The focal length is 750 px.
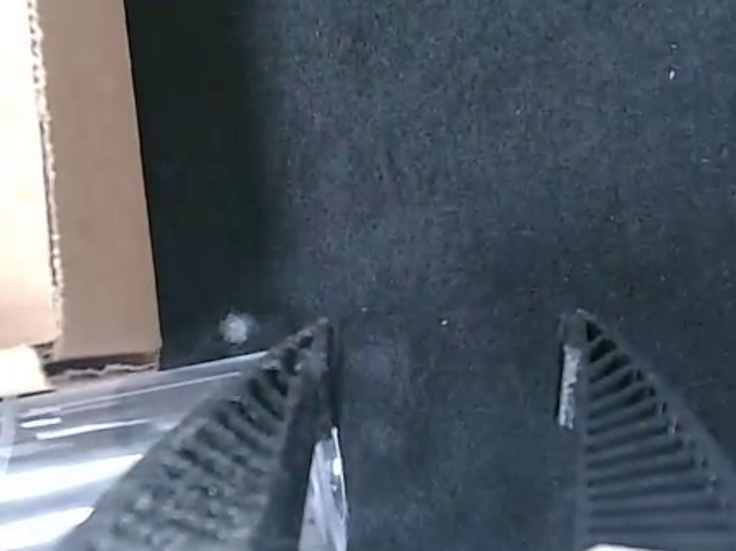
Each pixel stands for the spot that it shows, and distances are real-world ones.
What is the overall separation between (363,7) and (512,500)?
0.391ft

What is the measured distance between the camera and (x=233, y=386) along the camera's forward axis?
114mm

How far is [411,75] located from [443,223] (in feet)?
0.12

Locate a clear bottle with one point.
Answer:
[35,474]

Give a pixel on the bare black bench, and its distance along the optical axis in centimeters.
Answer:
(545, 78), 17.2 centimeters

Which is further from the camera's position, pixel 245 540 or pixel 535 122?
pixel 535 122

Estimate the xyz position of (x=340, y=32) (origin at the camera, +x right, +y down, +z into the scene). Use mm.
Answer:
(-7, -58, 178)

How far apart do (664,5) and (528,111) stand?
40 mm

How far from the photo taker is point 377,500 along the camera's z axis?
170mm

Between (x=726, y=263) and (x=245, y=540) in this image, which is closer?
(x=245, y=540)

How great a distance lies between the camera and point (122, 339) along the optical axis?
0.15 m

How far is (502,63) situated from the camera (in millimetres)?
174

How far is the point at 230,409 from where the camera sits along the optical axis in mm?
110

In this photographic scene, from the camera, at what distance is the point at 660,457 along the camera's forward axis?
0.10m

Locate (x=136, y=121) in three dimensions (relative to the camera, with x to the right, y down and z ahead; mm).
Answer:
(-55, -37, 180)

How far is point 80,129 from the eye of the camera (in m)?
0.14

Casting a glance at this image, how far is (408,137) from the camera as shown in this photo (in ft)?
0.57

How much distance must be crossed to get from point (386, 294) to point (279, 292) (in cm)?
2.5
